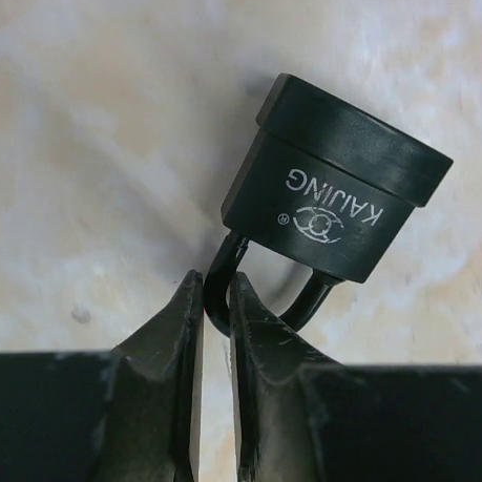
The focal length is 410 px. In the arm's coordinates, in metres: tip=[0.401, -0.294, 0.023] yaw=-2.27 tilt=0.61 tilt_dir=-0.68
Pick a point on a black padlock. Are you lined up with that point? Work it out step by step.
Black padlock: at (331, 180)
Where the gripper would land, going straight down: (219, 283)
Error right in the image ≈ 0.032 m
Error up in the image ≈ 0.041 m
Image right, in the arm's axes = (cos(yaw), sin(yaw)) = (cos(-2.27), sin(-2.27)) = (-0.644, -0.765)
Image up, in the arm's axes = (-sin(yaw), cos(yaw)) = (0.765, -0.644)
Move = error right × image right + error up × image up = 0.032 × (-0.644, -0.765) + 0.041 × (0.765, -0.644) = (0.011, -0.051) m
Goal = tip + move = (0.401, -0.294) + (0.011, -0.051) = (0.412, -0.345) m
Length of the move = √(0.011² + (-0.051)²) = 0.052 m
Lined up (within 0.02 m)? 0.052 ≥ 0.02, so no
